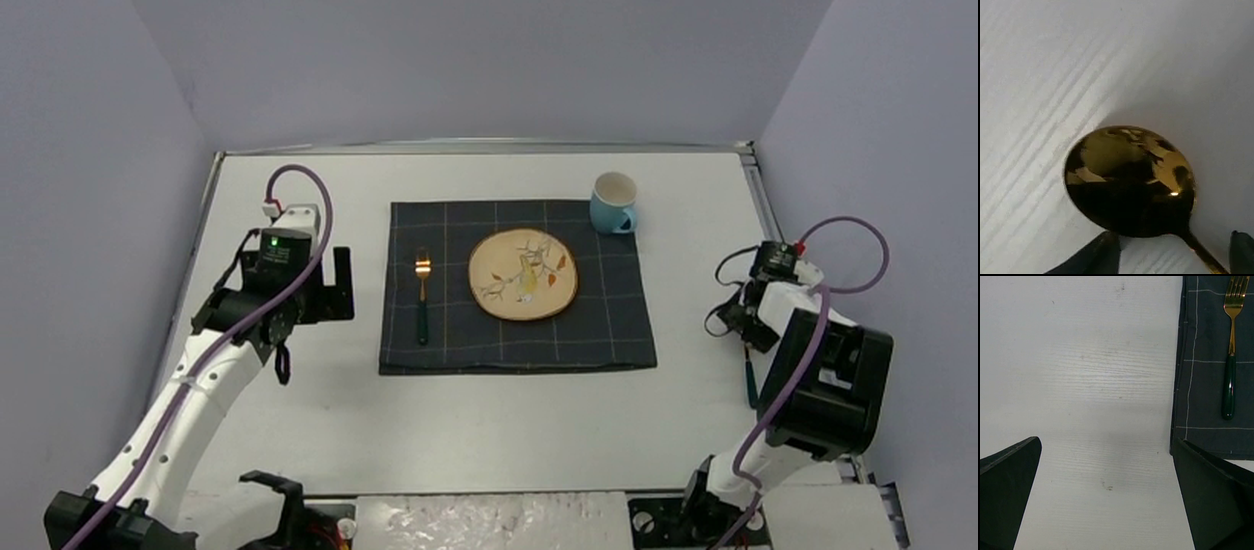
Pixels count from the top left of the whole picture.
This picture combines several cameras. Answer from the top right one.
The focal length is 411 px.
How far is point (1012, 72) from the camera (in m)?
0.13
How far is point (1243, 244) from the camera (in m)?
0.12
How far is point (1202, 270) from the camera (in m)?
0.15
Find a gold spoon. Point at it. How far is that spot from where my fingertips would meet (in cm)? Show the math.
Where the fingertips would meet: at (1172, 240), depth ≈ 14.9 cm
Gold spoon: at (1133, 180), depth ≈ 13.4 cm
Forward = object depth - fingertip depth = 13.4 - 14.9 = -1.5 cm
Right of the fingertips ≈ -1.3 cm
Down from the fingertips ≈ -2.2 cm
Straight-line distance = √(forward² + right² + down²) = √((-1.5)² + (-1.3)² + (-2.2)²) = 3.0 cm
